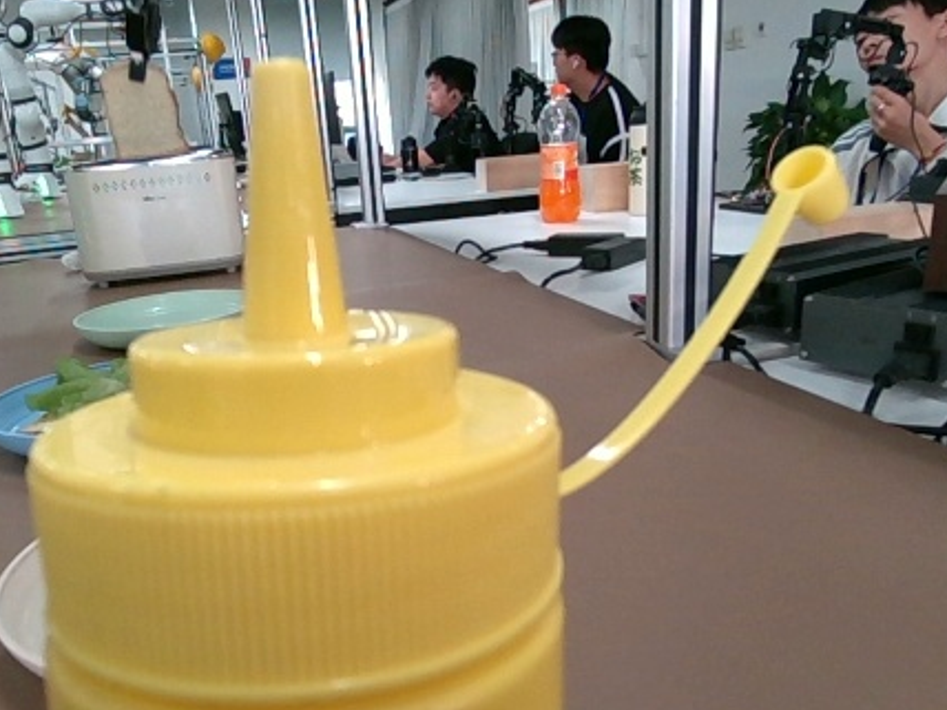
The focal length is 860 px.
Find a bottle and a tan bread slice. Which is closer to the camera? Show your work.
Bottle: pixel (299, 531), depth ≈ 7.4 cm
Tan bread slice: pixel (151, 124), depth ≈ 134.7 cm
Compare the depths: 7.4 < 134.7
Closer: bottle
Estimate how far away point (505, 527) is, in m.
0.083
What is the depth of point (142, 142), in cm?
135.5
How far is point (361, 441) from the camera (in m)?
0.081
